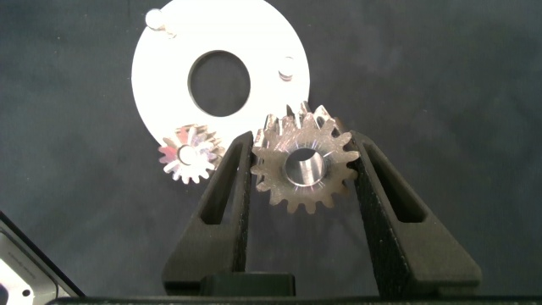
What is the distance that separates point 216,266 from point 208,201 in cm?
2.3

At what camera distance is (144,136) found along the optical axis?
0.231 meters

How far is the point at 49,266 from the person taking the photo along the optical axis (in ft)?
1.103

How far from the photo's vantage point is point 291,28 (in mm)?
206

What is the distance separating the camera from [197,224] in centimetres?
7.5

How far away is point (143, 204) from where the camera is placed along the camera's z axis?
0.243 m

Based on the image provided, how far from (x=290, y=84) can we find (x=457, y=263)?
0.552 feet

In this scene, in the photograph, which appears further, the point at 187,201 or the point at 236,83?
the point at 187,201

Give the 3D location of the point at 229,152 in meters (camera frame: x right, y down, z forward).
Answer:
(-0.017, 0.000, 0.104)

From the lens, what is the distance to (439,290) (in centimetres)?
6.3

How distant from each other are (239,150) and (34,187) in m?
0.247

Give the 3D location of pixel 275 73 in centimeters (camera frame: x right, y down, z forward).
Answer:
(0.1, -6.1, 21.0)

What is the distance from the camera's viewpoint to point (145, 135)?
0.230 metres

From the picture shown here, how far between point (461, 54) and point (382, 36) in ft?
0.199

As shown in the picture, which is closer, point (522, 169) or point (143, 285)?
point (522, 169)

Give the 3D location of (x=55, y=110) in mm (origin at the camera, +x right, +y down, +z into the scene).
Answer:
(-186, -36, 231)

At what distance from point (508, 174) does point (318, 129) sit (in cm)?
21.2

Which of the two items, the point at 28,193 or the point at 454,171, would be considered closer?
the point at 454,171

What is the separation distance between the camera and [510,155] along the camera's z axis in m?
0.217

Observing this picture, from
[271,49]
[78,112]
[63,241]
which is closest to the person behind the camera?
[271,49]

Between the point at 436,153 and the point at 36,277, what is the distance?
45.0 cm

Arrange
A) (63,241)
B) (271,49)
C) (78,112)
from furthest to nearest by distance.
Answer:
(63,241) → (78,112) → (271,49)

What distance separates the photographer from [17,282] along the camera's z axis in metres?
0.314
